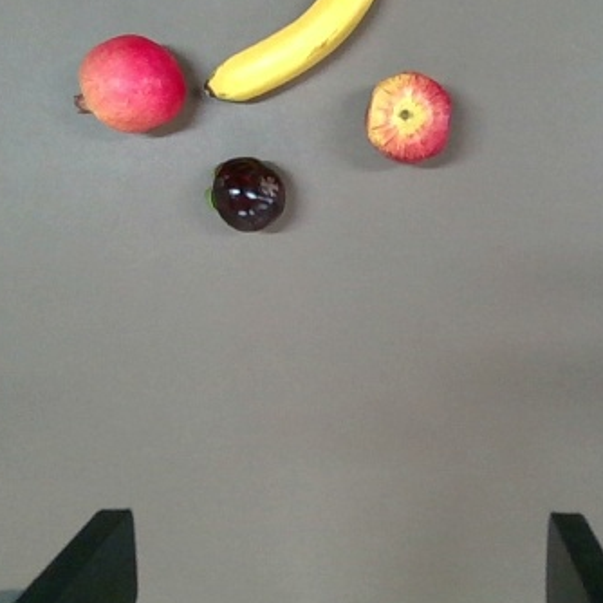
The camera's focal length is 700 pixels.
The physical width of the apple comes out to 7 centimetres.
The depth of the apple is 53 centimetres.
The banana has a depth from the camera of 55 centimetres.
